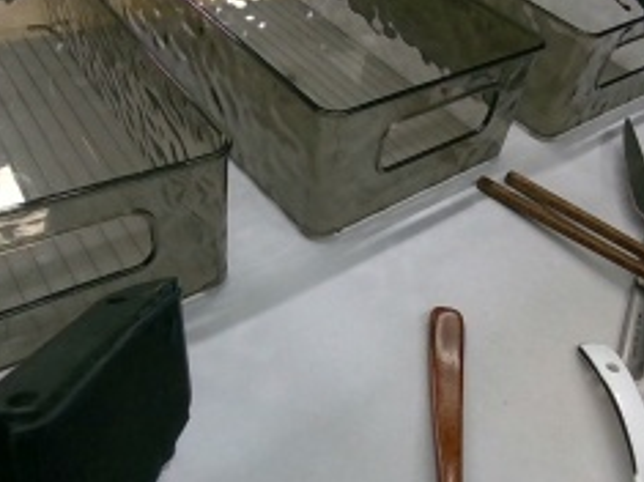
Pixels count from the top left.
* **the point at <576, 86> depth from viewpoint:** 36 cm.
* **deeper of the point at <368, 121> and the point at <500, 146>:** The point at <500, 146>.
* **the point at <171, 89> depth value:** 26 cm.
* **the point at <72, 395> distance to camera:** 7 cm.
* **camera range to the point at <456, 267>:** 30 cm.
